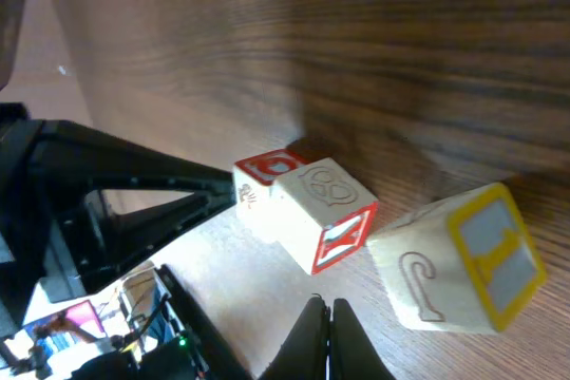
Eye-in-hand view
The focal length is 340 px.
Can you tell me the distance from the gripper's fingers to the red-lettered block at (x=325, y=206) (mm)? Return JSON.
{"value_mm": 43}
